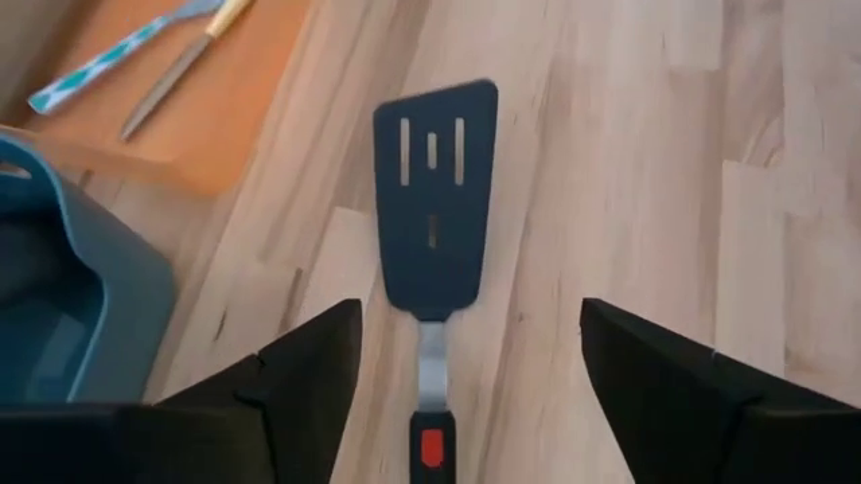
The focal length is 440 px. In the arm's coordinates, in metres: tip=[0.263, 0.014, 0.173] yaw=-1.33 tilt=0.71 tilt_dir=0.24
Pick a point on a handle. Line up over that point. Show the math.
Handle: pixel (432, 424)
Where the gripper would land: (449, 376)
Gap right in the picture ≈ -0.010 m
Gap up in the picture ≈ -0.027 m
Picture right, in the arm's axes = (cos(yaw), sin(yaw)) = (cos(-1.33), sin(-1.33)) = (0.238, -0.971)
Picture up, in the arm's axes = (-sin(yaw), cos(yaw)) = (0.971, 0.238)
Move = gap right * picture right + gap up * picture up = -0.010 * (0.238, -0.971) + (-0.027) * (0.971, 0.238) = (-0.029, 0.003) m
New position = tip + move = (0.263, 0.014) + (-0.029, 0.003) = (0.234, 0.017) m
Distance to move = sqrt((-0.029)^2 + 0.003^2) = 0.029 m
Lined up already (within 0.02 m)? 0.029 >= 0.02, so no
